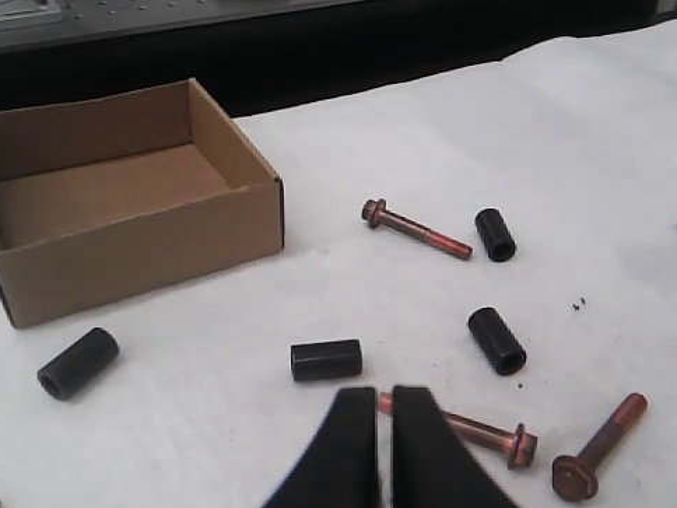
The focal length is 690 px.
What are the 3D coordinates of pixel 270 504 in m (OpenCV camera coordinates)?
(-0.008, 0.029, 0.081)

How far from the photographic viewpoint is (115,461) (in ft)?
0.985

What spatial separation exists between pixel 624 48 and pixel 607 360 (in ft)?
1.466

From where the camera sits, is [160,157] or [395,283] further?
[160,157]

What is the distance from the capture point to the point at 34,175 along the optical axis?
0.466m

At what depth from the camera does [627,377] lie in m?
0.341

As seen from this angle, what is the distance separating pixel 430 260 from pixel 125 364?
17.9 cm

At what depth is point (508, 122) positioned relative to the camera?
0.551m

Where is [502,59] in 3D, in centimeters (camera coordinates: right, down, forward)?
(16.5, -19.5, 68.5)

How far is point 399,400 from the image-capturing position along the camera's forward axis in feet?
0.356

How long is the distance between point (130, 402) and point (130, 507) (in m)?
0.054

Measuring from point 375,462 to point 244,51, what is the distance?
1.736 feet

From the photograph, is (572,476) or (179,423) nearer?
(572,476)

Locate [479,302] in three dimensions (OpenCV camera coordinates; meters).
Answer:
(0.078, 0.027, 0.381)

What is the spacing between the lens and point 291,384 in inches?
13.15

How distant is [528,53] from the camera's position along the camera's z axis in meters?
0.664

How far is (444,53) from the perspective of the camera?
694 millimetres

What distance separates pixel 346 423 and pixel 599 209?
40.0cm

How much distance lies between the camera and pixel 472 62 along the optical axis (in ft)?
2.215

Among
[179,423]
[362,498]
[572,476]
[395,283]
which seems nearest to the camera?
[362,498]

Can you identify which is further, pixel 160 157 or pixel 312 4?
pixel 312 4

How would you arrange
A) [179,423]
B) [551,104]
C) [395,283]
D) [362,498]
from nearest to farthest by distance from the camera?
[362,498], [179,423], [395,283], [551,104]

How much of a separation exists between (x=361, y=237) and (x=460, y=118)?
18.3 cm
